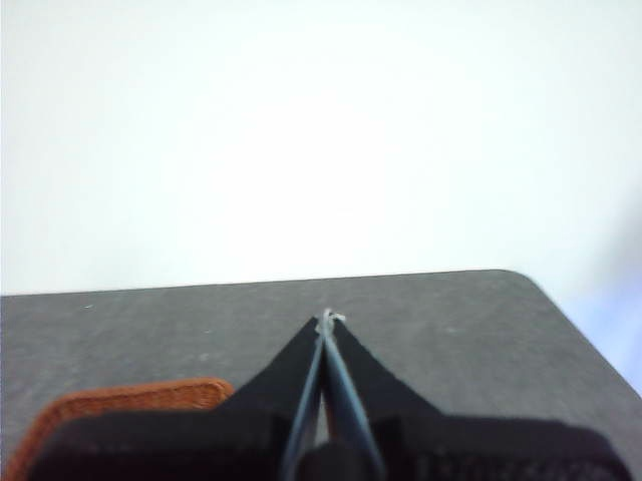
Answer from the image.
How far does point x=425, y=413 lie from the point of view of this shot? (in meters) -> 0.078 meters
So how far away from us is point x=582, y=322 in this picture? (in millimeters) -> 890 millimeters
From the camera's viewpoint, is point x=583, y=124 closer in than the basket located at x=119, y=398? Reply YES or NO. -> NO
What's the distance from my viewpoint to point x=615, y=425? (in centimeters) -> 50.6 centimeters
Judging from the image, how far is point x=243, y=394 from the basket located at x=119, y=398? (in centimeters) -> 45.4 centimeters
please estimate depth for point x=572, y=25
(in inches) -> 25.2 inches
